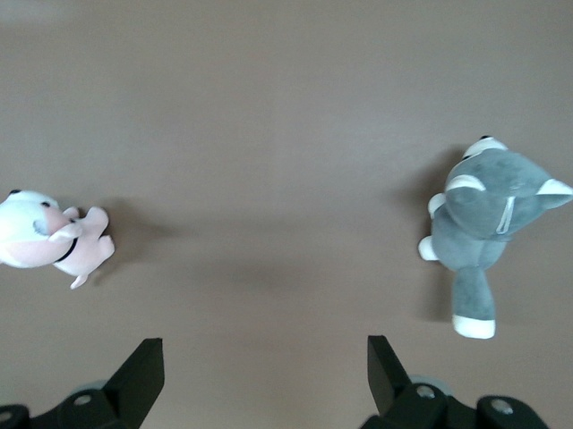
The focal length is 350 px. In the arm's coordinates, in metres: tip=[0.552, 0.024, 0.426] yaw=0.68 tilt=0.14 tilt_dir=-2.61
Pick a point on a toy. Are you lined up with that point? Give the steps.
Toy: at (498, 191)
Going straight down, the gripper lands at: (314, 226)
Gap right in the image: about 0.227 m
Gap up in the image: about 0.062 m
Image right, in the arm's axes = (cos(yaw), sin(yaw)) = (cos(0.68), sin(0.68)) = (0.778, 0.629)
Image up, in the arm's axes = (-sin(yaw), cos(yaw)) = (-0.629, 0.778)
Move = gap right * image right + gap up * image up = 0.227 * (0.778, 0.629) + 0.062 * (-0.629, 0.778) = (0.138, 0.191) m
Goal = tip + move = (0.552, 0.024) + (0.138, 0.191) = (0.690, 0.215) m
Length of the move = sqrt(0.138^2 + 0.191^2) = 0.236 m
Lined up (within 0.02 m)? 0.236 >= 0.02, so no
